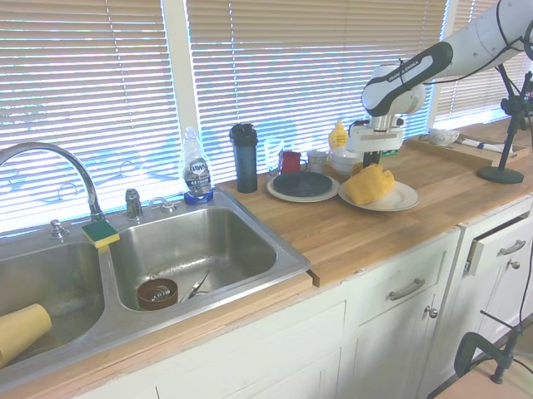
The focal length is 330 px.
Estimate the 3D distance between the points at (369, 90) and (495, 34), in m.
0.285
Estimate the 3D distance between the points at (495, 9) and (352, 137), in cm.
44.0
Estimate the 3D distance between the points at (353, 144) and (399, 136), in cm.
16.9
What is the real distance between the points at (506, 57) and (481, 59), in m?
0.043
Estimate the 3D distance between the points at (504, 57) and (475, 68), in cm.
5.1
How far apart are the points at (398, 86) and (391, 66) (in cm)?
16.6
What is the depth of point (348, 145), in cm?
100.5
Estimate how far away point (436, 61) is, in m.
0.706
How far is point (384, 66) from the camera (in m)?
0.923
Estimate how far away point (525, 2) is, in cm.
58.0
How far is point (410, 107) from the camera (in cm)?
88.0
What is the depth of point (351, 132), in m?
0.991
